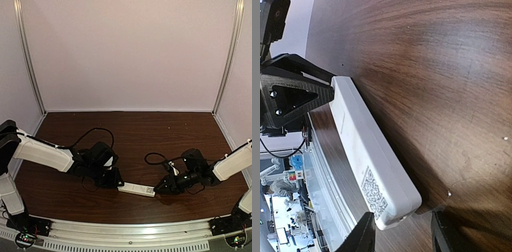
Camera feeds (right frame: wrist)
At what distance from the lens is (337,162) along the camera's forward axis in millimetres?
259

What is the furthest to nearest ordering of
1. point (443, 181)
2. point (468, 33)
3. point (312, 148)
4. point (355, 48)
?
1. point (312, 148)
2. point (355, 48)
3. point (443, 181)
4. point (468, 33)

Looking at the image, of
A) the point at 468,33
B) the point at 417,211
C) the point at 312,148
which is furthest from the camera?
the point at 312,148

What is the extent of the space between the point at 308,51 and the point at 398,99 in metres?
0.488

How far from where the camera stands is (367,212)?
0.089m

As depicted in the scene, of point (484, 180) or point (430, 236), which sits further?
point (430, 236)

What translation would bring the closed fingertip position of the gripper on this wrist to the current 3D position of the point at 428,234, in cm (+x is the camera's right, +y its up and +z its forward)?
(1.7, -1.7, 0.8)

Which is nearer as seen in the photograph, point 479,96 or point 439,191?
point 479,96

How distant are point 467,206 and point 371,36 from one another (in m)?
0.145

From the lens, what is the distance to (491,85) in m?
0.061

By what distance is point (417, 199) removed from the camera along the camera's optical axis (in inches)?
3.63

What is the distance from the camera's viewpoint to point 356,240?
0.210ft

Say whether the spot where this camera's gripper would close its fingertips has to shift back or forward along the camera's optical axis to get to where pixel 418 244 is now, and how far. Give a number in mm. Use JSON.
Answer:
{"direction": "forward", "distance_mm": 17}

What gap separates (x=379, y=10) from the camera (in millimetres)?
127

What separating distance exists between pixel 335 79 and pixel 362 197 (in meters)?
0.129

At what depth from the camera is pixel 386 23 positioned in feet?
0.395

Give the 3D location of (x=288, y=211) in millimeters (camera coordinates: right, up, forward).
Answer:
(-2012, -1706, 2959)

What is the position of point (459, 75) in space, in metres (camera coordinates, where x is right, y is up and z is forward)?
(0.033, 0.023, 0.074)

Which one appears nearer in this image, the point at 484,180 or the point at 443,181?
the point at 484,180

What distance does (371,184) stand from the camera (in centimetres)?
10.6

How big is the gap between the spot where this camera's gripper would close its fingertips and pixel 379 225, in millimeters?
20

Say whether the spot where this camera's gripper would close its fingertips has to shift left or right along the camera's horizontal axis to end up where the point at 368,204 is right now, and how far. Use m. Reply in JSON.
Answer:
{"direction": "left", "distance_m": 0.022}

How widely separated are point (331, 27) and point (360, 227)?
0.291m

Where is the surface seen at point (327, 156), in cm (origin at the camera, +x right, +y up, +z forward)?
(-11.2, -5.7, 32.1)

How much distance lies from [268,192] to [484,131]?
4.490 m

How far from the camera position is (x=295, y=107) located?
17.3 centimetres

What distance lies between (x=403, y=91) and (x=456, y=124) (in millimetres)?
44
